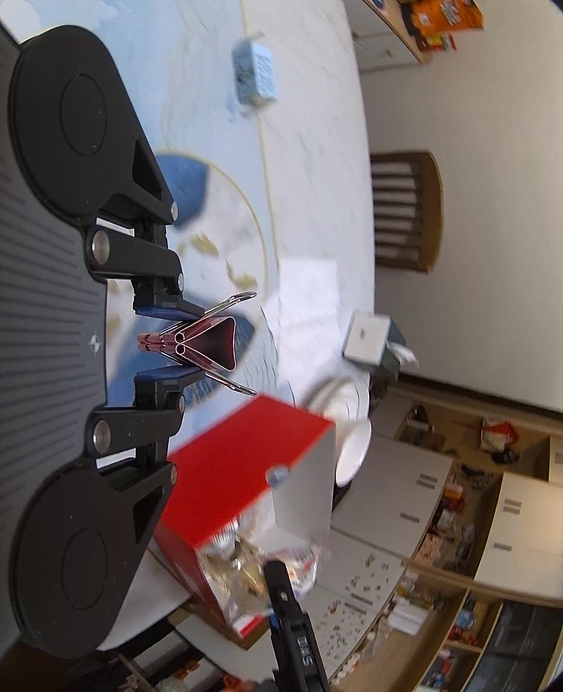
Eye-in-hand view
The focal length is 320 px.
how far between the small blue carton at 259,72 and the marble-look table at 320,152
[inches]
Best guess: 7.0 inches.
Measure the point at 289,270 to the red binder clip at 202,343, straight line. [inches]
~11.1 inches
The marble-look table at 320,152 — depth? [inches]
It's 15.9 inches away.
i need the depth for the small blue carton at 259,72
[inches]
It's about 9.8 inches away.
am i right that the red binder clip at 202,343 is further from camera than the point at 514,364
no
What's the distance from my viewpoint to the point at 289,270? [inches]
Looks like 15.8 inches.
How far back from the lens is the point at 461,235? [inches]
Approximately 38.7 inches.
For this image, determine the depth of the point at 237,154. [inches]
Maybe 11.7 inches.
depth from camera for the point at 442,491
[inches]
About 78.7 inches from the camera.
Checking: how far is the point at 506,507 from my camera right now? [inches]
I'd say 65.5 inches.
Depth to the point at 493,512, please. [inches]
67.8 inches from the camera.
